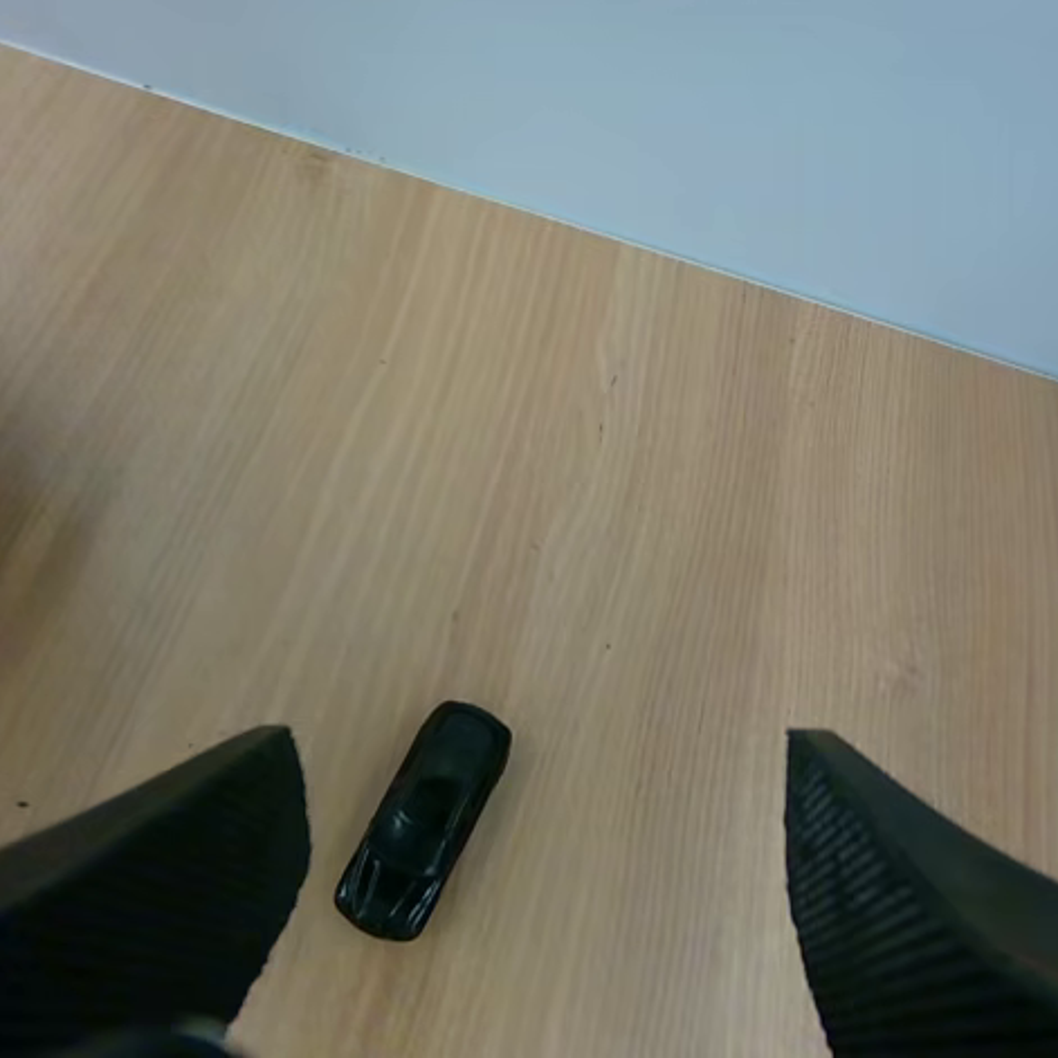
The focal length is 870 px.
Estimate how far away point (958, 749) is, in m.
0.318
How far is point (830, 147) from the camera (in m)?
0.325
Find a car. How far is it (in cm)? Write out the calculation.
Position in the image: (425, 816)
Edges: (367, 933), (480, 708)
Size in the image = √((480 − 367)² + (933 − 708)²) = 252 px
Actual size ≈ 6.8 cm
Distance = focal length × actual size ÷ size in the image = 870 × 6.8 ÷ 252 = 23.5 cm
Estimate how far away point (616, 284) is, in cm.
37.0
